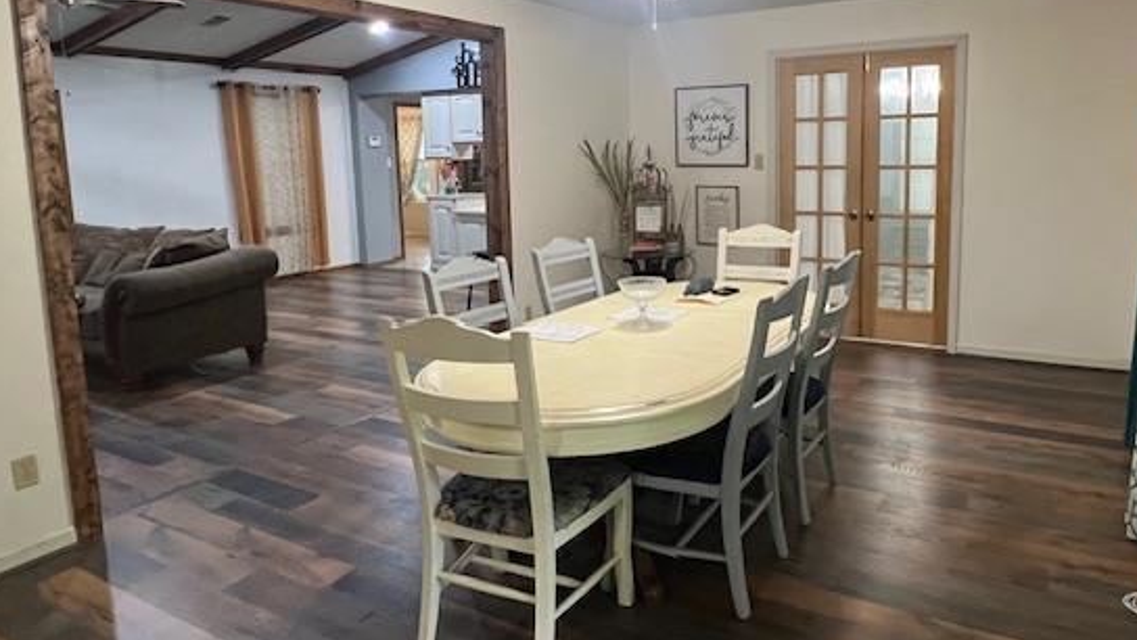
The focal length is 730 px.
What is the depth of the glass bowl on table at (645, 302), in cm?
272.3
